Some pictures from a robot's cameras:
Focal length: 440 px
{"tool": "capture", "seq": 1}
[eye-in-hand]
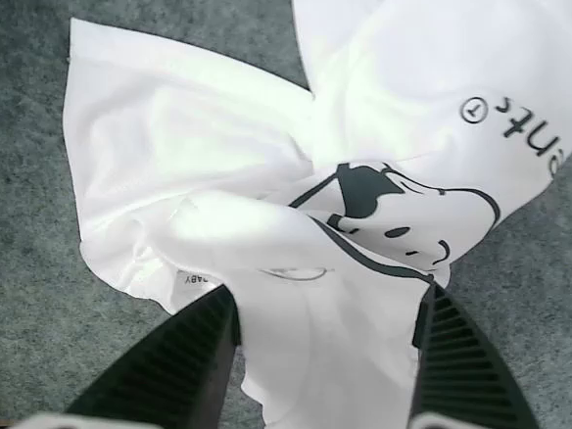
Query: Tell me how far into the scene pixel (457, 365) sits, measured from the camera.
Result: 9.2 centimeters.
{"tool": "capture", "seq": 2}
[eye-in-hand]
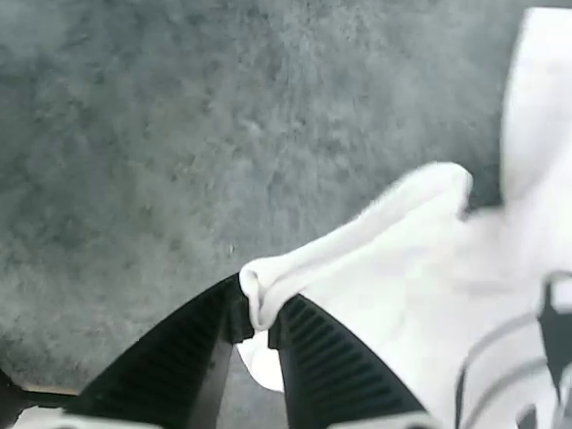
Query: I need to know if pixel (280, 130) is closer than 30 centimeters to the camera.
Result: Yes.
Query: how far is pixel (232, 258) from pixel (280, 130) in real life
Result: 7.1 centimeters.
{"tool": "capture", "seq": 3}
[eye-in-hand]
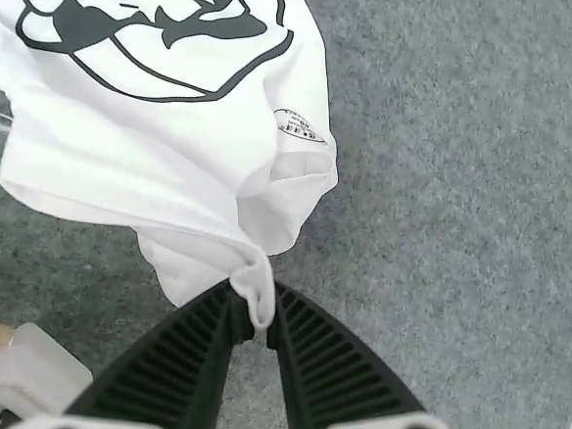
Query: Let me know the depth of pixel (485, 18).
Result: 35.3 centimeters.
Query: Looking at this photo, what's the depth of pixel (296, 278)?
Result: 28.8 centimeters.
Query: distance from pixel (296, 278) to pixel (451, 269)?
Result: 14.1 centimeters.
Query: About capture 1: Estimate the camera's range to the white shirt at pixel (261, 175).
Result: 20.0 centimeters.
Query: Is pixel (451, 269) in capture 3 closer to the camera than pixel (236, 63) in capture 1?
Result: No.
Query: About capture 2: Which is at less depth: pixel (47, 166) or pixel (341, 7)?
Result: Pixel (341, 7).
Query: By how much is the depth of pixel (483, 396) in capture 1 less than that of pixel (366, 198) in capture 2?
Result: 12.9 centimeters.
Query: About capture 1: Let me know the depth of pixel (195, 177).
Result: 20.0 centimeters.
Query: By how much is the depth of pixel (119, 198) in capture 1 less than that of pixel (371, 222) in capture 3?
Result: 11.4 centimeters.
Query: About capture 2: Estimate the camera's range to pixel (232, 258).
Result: 22.6 centimeters.
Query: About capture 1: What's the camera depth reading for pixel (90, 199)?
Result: 20.3 centimeters.
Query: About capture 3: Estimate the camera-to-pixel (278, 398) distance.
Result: 28.9 centimeters.
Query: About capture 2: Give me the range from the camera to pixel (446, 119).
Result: 19.6 centimeters.
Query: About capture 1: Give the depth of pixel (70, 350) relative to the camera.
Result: 24.5 centimeters.
